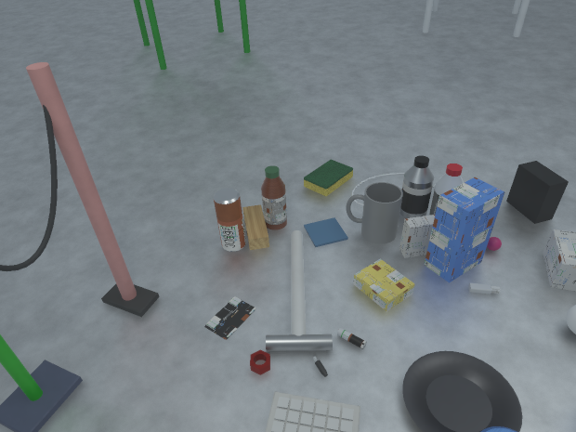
Query: Does the camera see the box at pixel (384,284) from a shorter distance than the sponge at pixel (328,177)?
A: Yes
B: No
Result: A
Query: Does the camera see the hammer at pixel (298,310) from a shorter distance than pixel (575,58)?
A: No
B: Yes
Result: B
Query: Does the camera see pixel (267,82) from a shorter distance than pixel (253,197)?
A: Yes
B: No
Result: B
Query: Does the camera see pixel (450,43) from a shorter distance than pixel (530,153)?
A: No
B: Yes
Result: A
Query: Does the camera see pixel (170,197) from a shorter distance than pixel (52,148)?
A: Yes
B: No
Result: B
Query: Measure the straight-line distance from the box at pixel (384,284) to the hammer at pixel (298,310).
A: 8.9 cm
B: 16.7 cm
C: 4.8 cm
Result: B
